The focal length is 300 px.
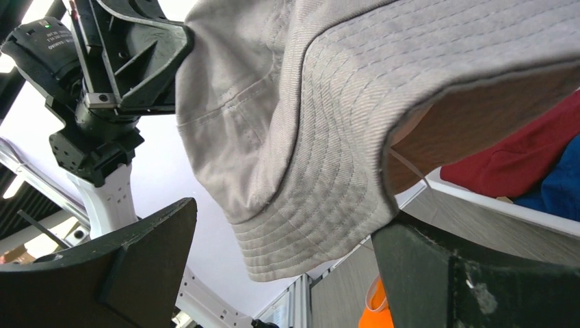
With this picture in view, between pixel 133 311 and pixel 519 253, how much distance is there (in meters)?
0.493

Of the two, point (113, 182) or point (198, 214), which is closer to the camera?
point (113, 182)

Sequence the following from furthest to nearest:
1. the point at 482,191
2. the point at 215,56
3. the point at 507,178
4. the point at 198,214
the point at 198,214
the point at 482,191
the point at 507,178
the point at 215,56

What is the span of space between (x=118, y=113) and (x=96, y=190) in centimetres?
19.9

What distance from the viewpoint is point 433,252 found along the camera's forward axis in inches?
3.29

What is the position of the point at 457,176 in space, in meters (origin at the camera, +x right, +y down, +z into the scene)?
(0.269, 0.014, 0.462)

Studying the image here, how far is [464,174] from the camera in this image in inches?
17.54

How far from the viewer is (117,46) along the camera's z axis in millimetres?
218

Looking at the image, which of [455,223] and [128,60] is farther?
[455,223]

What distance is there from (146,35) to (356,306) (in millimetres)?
597

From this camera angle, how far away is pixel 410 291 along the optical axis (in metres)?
0.099

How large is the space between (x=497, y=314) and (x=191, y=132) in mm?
171

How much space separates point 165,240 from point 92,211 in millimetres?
382

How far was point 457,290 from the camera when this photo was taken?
72 mm

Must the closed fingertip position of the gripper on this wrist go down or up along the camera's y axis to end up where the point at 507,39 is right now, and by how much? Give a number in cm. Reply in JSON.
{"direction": "up", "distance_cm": 5.9}

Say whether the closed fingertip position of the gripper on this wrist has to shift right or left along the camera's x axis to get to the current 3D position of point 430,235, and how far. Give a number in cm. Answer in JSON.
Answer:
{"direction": "right", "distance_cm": 4.8}

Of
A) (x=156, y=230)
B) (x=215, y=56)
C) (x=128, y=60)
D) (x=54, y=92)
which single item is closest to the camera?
(x=156, y=230)

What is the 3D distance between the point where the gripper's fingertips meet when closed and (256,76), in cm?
7.8

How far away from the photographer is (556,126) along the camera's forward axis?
1.147ft

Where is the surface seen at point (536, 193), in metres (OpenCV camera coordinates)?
(0.286, 0.030, 0.335)

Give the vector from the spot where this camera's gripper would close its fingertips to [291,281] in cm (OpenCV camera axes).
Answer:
(1.7, 33.3, 75.7)

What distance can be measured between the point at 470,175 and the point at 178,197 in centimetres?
70.1

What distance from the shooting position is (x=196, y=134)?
187mm

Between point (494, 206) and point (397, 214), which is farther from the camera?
point (494, 206)

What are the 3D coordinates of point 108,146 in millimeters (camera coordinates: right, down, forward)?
(-207, -25, 341)

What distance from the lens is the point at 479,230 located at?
0.487 m

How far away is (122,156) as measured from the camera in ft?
1.214
